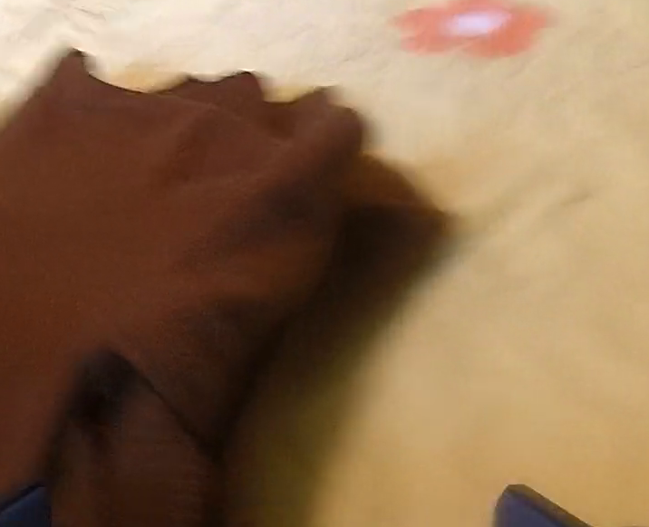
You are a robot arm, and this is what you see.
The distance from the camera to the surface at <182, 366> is 167 mm.
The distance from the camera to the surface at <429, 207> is 269 mm.
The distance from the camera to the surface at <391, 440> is 199 mm.
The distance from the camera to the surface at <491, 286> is 238 mm.
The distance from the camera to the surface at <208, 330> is 175 mm.
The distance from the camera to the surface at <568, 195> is 265 mm.
